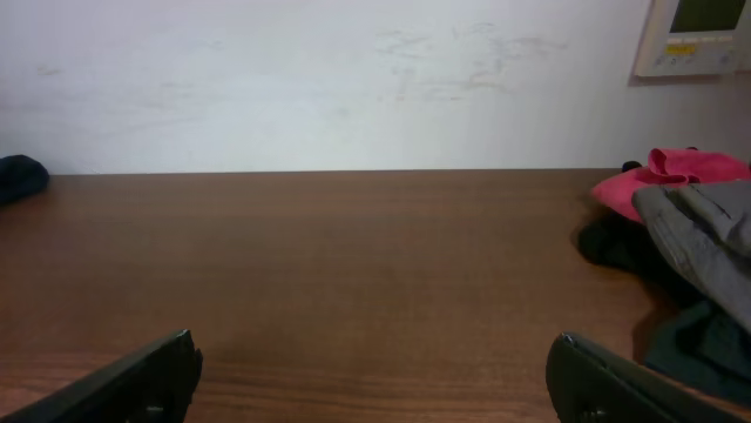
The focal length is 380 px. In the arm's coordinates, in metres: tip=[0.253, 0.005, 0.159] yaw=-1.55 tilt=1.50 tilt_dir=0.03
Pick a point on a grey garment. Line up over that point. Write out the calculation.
Grey garment: pixel (682, 212)
Going straight down, the gripper lands: below the picture
Offset right in the picture ≈ 0.286 m
Offset up in the picture ≈ 0.248 m
Picture right, in the arm's axes = (cos(yaw), sin(yaw)) = (cos(-1.55), sin(-1.55)) = (0.021, -1.000)
Picture up, in the arm's axes = (-sin(yaw), cos(yaw)) = (1.000, 0.021)
Move = offset right × picture right + offset up × picture up = 0.286 × (0.021, -1.000) + 0.248 × (1.000, 0.021) = (0.254, -0.281) m
Goal = tip + move = (0.253, 0.005) + (0.254, -0.281) = (0.507, -0.276) m
Distance to move = √(0.254² + (-0.281)²) = 0.379 m
Lined up before the move (within 0.02 m)? 0.379 ≥ 0.02, so no
